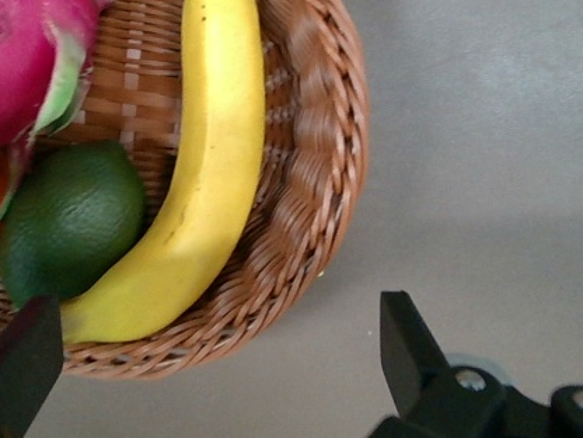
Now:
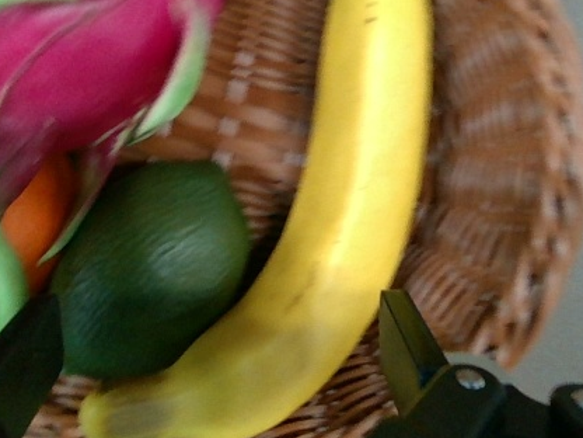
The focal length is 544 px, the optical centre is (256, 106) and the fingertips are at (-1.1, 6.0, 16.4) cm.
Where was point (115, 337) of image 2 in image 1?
[43, 277]
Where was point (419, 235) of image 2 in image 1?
[283, 174]
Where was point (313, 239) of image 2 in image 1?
[183, 189]
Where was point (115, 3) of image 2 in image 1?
out of view
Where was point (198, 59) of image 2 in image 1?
[71, 70]
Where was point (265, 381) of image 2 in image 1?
[150, 295]
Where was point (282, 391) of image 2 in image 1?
[166, 301]
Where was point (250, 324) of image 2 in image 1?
[139, 257]
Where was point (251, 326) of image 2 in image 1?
[140, 258]
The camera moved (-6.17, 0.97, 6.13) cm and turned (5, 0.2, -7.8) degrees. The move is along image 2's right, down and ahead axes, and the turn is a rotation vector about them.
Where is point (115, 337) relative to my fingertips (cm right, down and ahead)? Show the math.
Match in image 1: (43, 277)
Lens distortion: small
With the camera's turn undone = (43, 277) rotated by (-5, -0.2, 7.8) degrees = (9, 299)
Shift in x = 9 − 115 = -106 px
Pixels from centre = 9 − 256 = -247 px
Depth = (focal length × move right − pixels from centre × move ahead) / shift = (544 × (-6.17) − (-247) × 6.13) / (-106) = (-3356.48 − (-1514.11)) / (-106) = -1842.37 / (-106) = 17.4 cm
Right of the camera = (x − centre x) × depth / focal length = (115 − 256) × 17.4 / 544 = -4.5 cm
Down from the camera = (y − centre y) × depth / focal length = (337 − 106) × 17.4 / 544 = 7.4 cm
Offset = (right, down, depth) − fingertips = (-4.5, 7.4, 17.4) − (-1.1, 6.0, 16.4) = (-3.4, 1.4, 1.0) cm
Between the fingers? maybe
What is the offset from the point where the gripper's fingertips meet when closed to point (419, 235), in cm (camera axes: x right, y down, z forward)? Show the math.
Match in image 1: (283, 174)
Lens distortion: small
With the camera's turn undone = (283, 174) rotated by (-5, -0.2, 7.8) degrees = (269, 226)
Shift in x = 269 − 419 = -150 px
Pixels from centre = 269 − 256 = 13 px
Depth = (focal length × move right − pixels from centre × move ahead) / shift = (544 × (-6.17) − 13 × 6.13) / (-150) = (-3356.48 − 79.69) / (-150) = -3436.17 / (-150) = 22.9 cm
Right of the camera = (x − centre x) × depth / focal length = (419 − 256) × 22.9 / 544 = 6.9 cm
Down from the camera = (y − centre y) × depth / focal length = (235 − 106) × 22.9 / 544 = 5.4 cm
Offset = (right, down, depth) − fingertips = (6.9, 5.4, 22.9) − (-1.1, 6.0, 16.4) = (8.0, -0.6, 6.5) cm
Between the fingers? no
